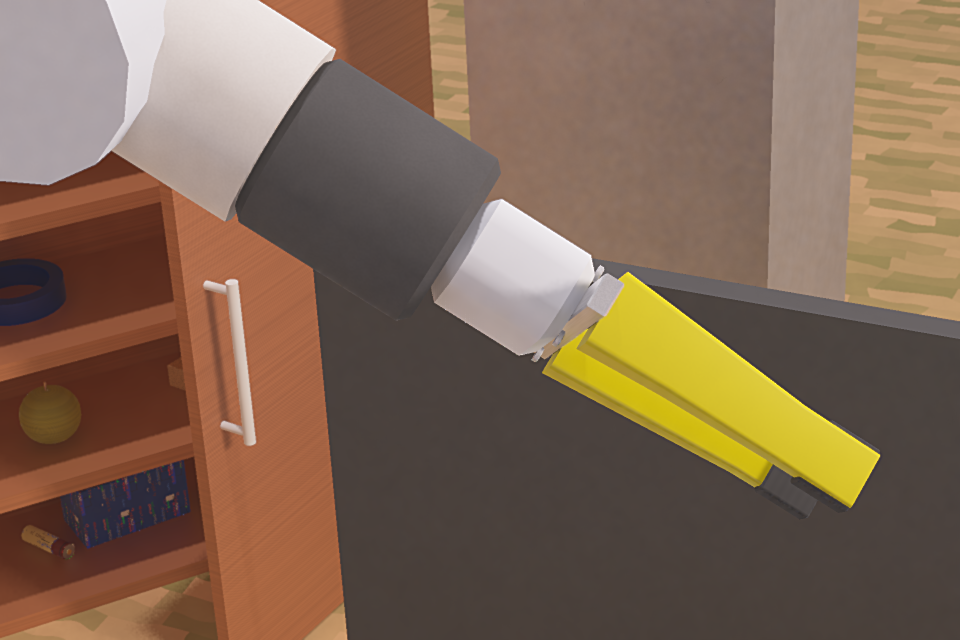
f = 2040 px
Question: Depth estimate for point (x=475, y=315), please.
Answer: 0.58 m.

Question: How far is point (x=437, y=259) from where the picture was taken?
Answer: 0.55 m.

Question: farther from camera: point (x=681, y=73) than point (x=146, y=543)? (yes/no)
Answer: No.

